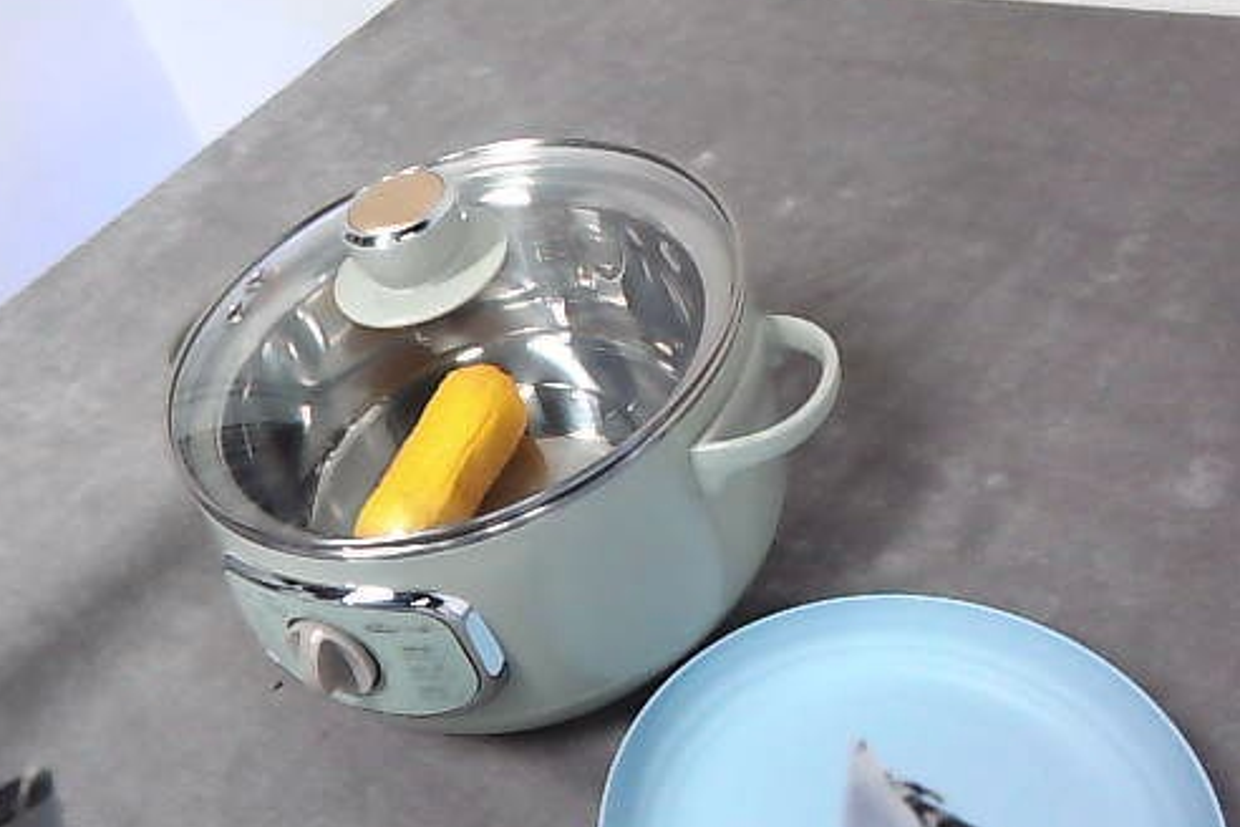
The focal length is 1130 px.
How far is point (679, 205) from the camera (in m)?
0.463
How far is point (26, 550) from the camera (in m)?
0.672
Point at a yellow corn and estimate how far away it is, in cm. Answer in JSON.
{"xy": [462, 439], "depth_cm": 49.3}
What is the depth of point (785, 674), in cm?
45.4
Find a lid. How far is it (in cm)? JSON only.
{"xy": [570, 263], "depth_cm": 52.2}
